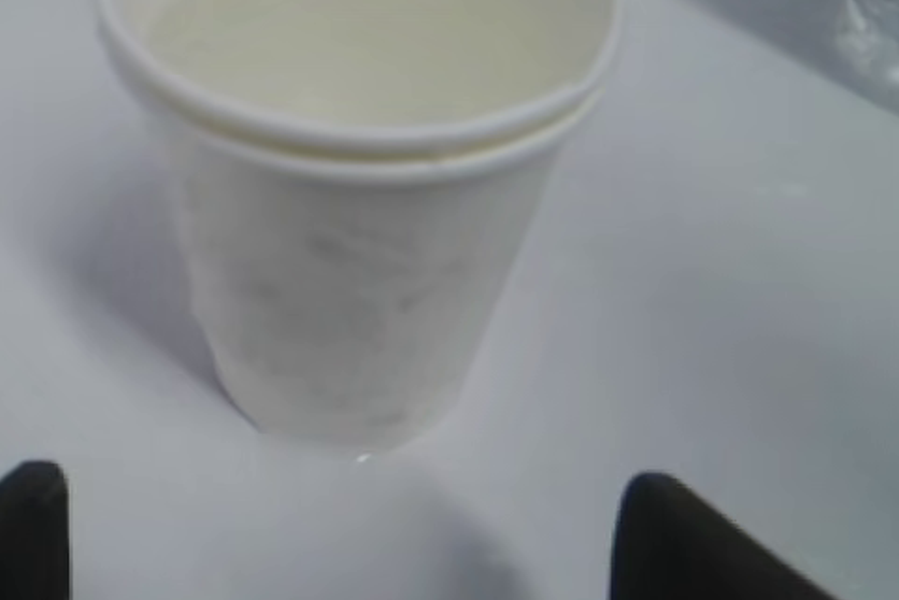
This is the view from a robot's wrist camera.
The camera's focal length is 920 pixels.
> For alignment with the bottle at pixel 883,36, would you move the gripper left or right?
Right!
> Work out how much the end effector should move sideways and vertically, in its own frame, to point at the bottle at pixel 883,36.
Right: 0.139 m, then up: 0.043 m
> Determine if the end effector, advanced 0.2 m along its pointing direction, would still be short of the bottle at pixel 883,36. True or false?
False
